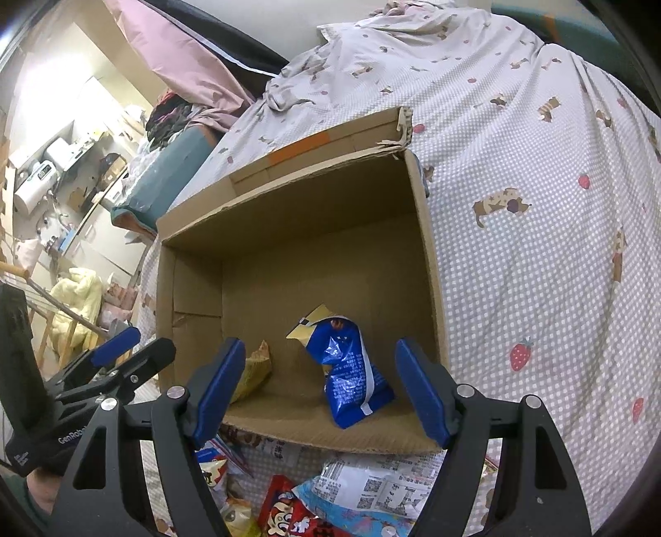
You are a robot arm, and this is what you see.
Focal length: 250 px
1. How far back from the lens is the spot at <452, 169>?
11.2 inches
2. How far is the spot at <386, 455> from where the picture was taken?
5.0 inches
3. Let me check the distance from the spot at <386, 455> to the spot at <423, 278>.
5.9 inches
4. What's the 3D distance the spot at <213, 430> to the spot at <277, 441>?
6.9 inches
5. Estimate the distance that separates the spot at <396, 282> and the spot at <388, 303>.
0.8 inches
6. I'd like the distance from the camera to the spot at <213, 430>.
2.7 inches
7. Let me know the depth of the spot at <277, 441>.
8.1 inches
